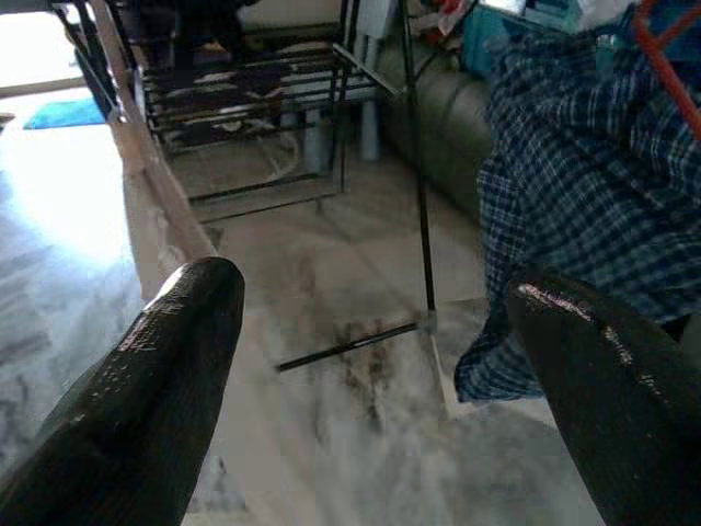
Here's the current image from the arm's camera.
**Question:** From the camera, how far is the spot at pixel 301,332?
**Answer:** 1041 mm

**Question:** How far is the spot at pixel 458,331 from me, looking through this camera?
**Answer:** 1074 mm

**Question:** Looking at this photo, what's the depth of the spot at pixel 448,431?
**Answer:** 895 mm

**Question:** So how far away from us is the spot at pixel 214,330 in this picture?
**Answer:** 80 mm

**Question:** When you look at this photo, can you tell me which of the two, the spot at pixel 646,459 or the spot at pixel 80,294, is positioned farther away from the camera that took it?
**Answer:** the spot at pixel 80,294

